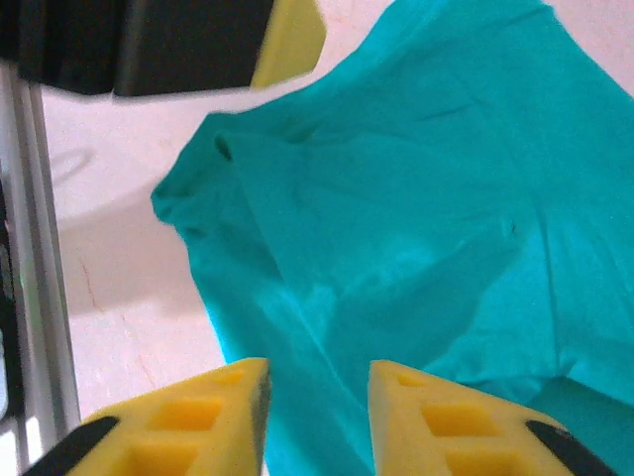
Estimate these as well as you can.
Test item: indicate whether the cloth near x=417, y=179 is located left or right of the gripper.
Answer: Right.
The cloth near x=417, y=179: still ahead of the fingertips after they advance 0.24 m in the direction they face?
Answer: Nope.
